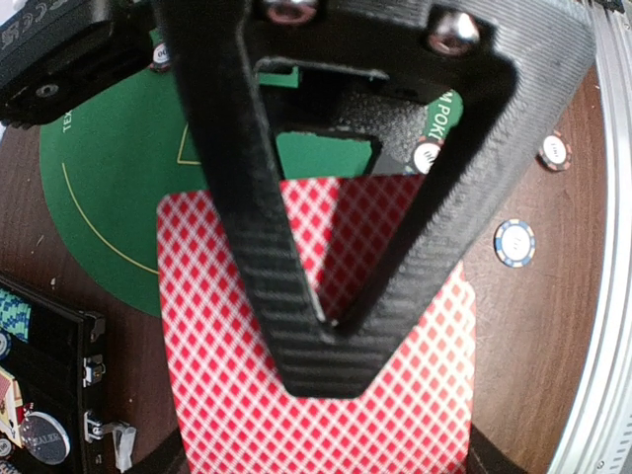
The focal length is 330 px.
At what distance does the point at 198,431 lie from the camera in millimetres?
60

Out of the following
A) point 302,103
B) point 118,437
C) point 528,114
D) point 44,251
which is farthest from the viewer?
point 44,251

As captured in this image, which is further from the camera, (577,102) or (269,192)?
(577,102)

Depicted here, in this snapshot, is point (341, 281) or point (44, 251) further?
point (44, 251)

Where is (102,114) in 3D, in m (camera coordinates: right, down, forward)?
(-0.222, -0.133, 0.263)

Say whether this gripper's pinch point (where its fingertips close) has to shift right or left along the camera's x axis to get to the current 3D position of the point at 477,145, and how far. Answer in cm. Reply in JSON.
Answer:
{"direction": "right", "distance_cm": 2.1}

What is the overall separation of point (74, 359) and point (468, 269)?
1.081ft

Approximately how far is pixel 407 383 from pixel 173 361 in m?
0.048

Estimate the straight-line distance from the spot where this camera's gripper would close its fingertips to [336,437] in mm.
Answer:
35

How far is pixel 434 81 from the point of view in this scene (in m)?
0.047

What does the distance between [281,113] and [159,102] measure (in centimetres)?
22.8

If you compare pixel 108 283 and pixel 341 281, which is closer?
pixel 341 281

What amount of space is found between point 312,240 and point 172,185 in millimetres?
235

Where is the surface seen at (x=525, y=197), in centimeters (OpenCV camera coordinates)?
(17.4, -4.2, 24.9)

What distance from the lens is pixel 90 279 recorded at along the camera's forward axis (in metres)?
0.255

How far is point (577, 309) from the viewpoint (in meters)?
0.241

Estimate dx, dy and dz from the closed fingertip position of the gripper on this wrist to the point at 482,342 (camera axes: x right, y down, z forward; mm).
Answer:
(127, 25, 149)

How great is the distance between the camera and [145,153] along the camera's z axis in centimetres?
25.8

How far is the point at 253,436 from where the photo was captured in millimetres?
61

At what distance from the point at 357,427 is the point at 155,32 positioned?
1.255 feet

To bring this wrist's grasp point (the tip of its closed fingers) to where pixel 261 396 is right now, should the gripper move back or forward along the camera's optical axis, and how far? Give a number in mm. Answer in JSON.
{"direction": "back", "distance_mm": 32}

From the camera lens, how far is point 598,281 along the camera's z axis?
241 mm

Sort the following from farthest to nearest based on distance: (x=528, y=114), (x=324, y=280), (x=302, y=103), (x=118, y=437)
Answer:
(x=118, y=437), (x=302, y=103), (x=324, y=280), (x=528, y=114)

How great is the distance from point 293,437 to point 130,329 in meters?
0.253

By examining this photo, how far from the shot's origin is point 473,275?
0.246m

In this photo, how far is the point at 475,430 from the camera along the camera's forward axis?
0.220 ft

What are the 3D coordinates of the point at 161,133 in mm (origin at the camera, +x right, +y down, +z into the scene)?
(-144, -100, 259)
